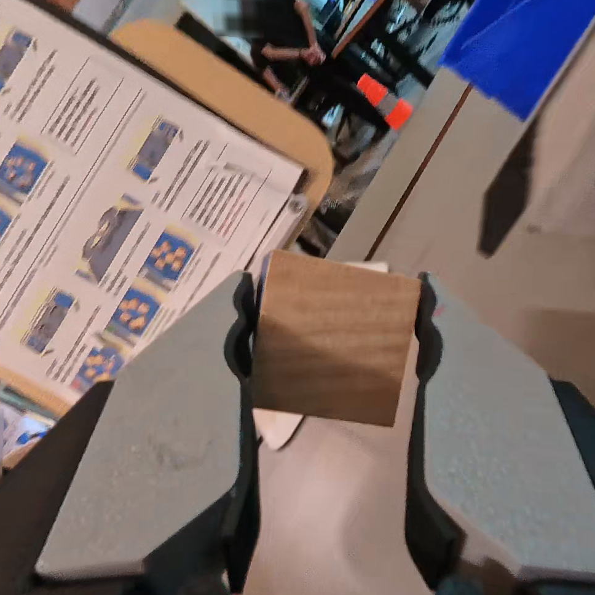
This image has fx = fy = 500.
depth at the point at x=272, y=192 ... 45.3 centimeters
depth at the point at x=587, y=380 ... 23.1 centimeters
depth at the point at x=275, y=217 ... 44.9 centimeters
depth at the point at x=540, y=502 ... 6.7 centimeters
depth at the point at x=112, y=335 ... 45.0 centimeters
depth at the point at x=392, y=479 ... 31.9 centimeters
the point at x=434, y=404 camera depth ... 8.5 centimeters
straight-line distance the point at x=587, y=380 to the point at x=392, y=479 ... 14.3 centimeters
